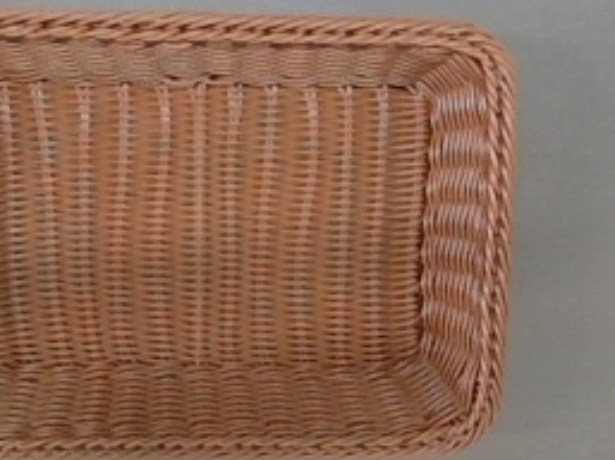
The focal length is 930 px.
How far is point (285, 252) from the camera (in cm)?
56.2
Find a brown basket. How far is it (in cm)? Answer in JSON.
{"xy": [168, 233], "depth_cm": 55.4}
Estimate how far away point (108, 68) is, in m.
0.518
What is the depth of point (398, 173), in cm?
56.1
